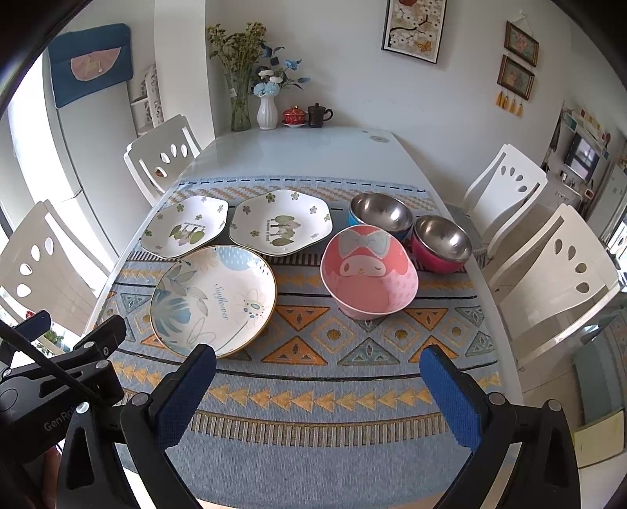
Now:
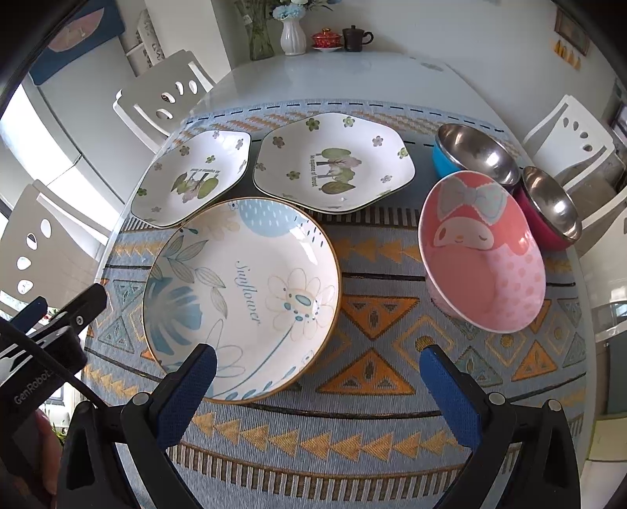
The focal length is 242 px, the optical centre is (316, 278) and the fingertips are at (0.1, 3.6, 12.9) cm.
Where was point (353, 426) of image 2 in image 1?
[285, 385]
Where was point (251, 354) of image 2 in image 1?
[221, 337]
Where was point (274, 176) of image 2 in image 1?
[242, 233]
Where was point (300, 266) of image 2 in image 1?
[255, 287]
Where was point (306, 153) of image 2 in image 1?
[264, 218]
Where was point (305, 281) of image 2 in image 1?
[257, 296]
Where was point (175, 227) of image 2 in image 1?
[173, 261]
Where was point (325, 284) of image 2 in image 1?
[268, 297]
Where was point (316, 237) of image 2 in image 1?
[264, 270]
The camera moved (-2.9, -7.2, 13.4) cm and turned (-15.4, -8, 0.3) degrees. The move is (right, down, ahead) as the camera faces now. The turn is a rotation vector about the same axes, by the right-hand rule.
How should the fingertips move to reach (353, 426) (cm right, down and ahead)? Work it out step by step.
Match in image 1: (285, 385)
Lens distortion: too large to triangulate
Depth by eye ≈ 17.6 cm
Right of the camera ≈ 3.1 cm
Down from the camera ≈ 12.6 cm
Offset = (right, down, depth) − fingertips = (3.1, 12.6, 17.6) − (0.1, 3.6, 12.9) = (3.0, 9.0, 4.7) cm
Would closing now pinch that exact spot? no
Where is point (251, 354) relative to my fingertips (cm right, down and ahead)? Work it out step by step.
Match in image 1: (221, 337)
Lens distortion: small
Without the rotation = (221, 337) rotated by (15.4, 8, -0.3) degrees = (260, 270)
Parallax in y = 270 − 354 = -84 px
Pixels from centre = 270 − 278 = -8 px
Depth = (focal length × move down − pixels from centre × move ahead) ÷ parallax = (242 × (-7.2) − (-8) × 13.4) ÷ (-84) = (-1742.4 − (-107.2)) ÷ (-84) = -1635.2 ÷ (-84) = 19.5 cm
Right of the camera ≈ -5.5 cm
Down from the camera ≈ 6.5 cm
Offset = (right, down, depth) − fingertips = (-5.5, 6.5, 19.5) − (0.1, 3.6, 12.9) = (-5.6, 2.9, 6.6) cm
Would closing now pinch that exact spot? no
